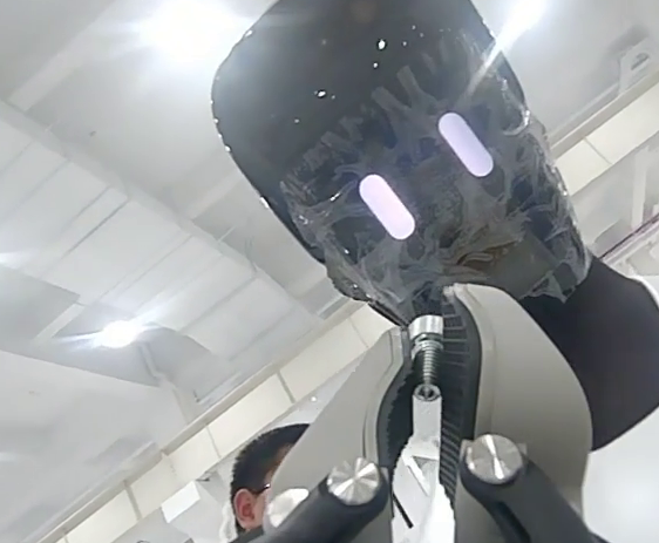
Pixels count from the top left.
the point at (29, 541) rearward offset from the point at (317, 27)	490.2 cm
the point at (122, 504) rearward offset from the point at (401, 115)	458.2 cm
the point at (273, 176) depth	31.1 cm
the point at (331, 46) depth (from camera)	29.2 cm
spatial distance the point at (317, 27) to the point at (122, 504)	533.3 cm
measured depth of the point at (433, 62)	28.8 cm
